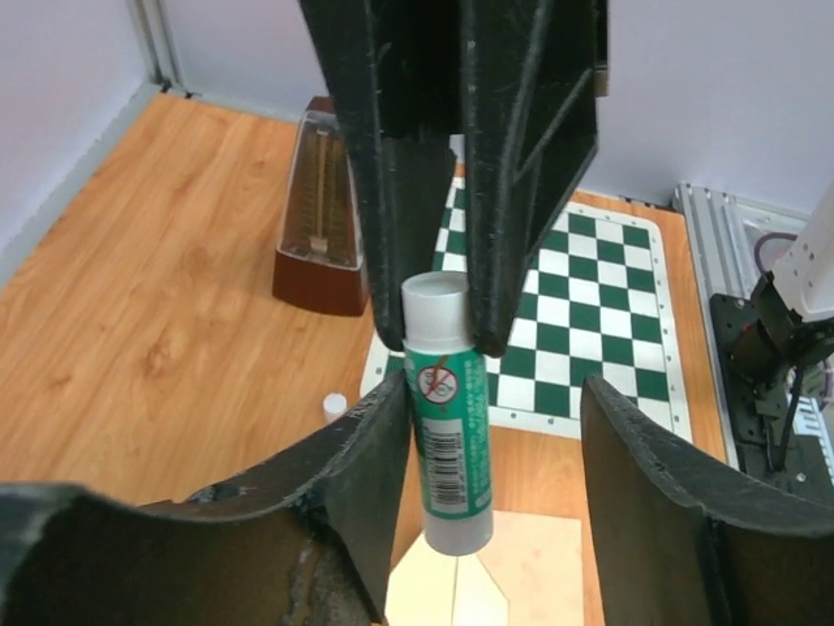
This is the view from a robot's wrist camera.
The glue stick at (447, 371) is how far from the camera? In cm, please. ~12.7 cm
Compute the lateral displacement of the glue stick at (447, 371) from the center of the fingertips. In cm, please. left 1.1 cm
